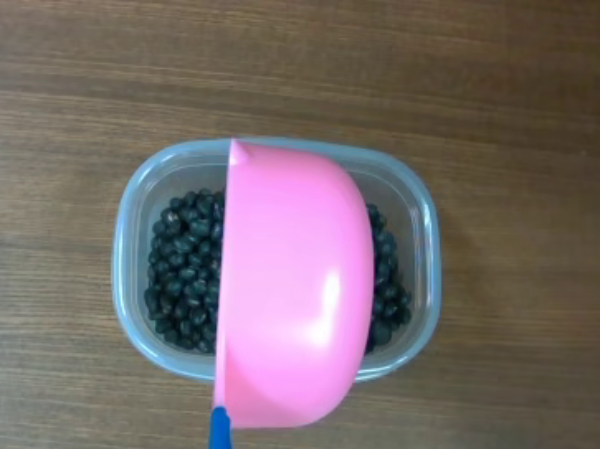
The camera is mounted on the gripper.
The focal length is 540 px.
how big is the pink scoop lengthwise
In centimetres, please. Round it. Leave out the unit. -> 6
Please identify which of the bowl at 184,167 and the pink scoop is nearest the camera. -> pink scoop
